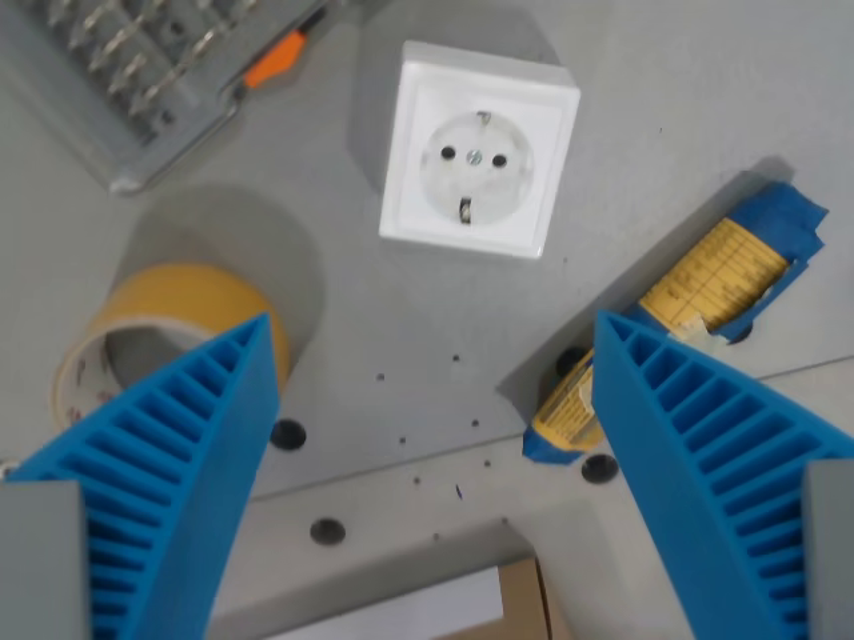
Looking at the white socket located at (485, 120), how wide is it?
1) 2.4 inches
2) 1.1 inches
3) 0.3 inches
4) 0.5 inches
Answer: 1
